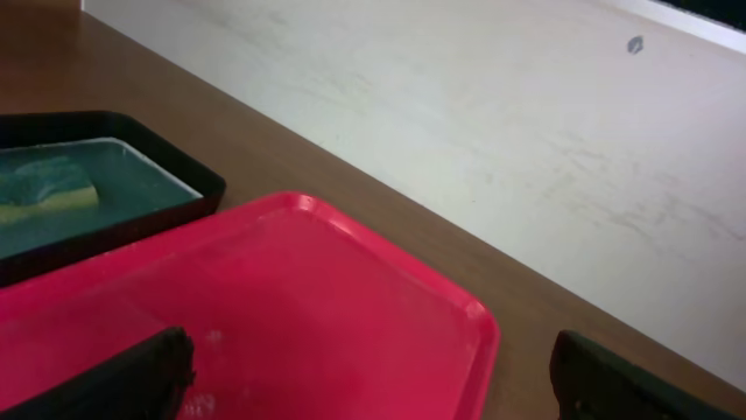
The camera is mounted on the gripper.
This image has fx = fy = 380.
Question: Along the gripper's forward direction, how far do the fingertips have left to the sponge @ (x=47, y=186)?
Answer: 22.2 centimeters.

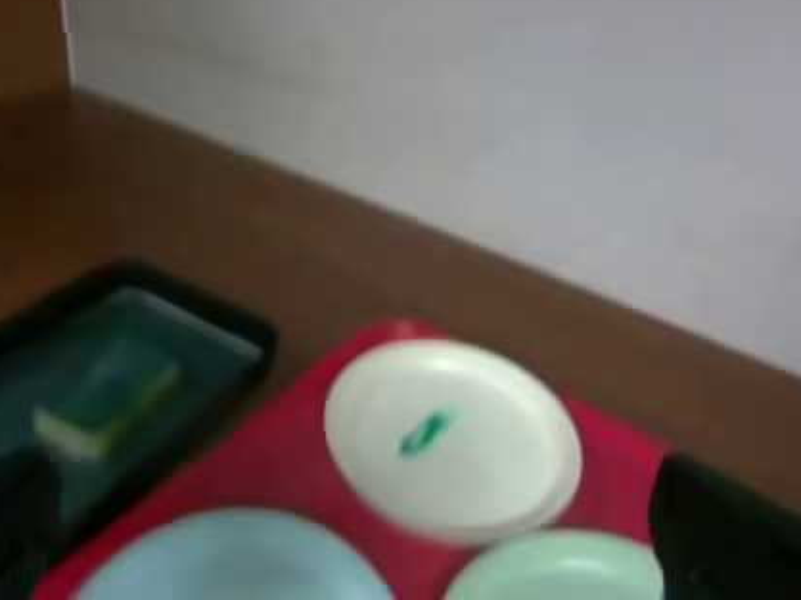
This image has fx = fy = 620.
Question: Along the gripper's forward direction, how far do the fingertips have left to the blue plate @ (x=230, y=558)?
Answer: 18.9 centimeters.

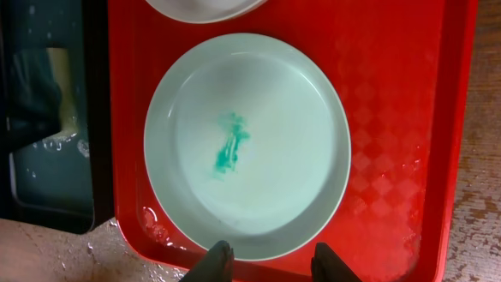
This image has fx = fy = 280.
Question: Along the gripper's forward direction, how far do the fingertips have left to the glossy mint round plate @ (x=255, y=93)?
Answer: 16.6 centimeters.

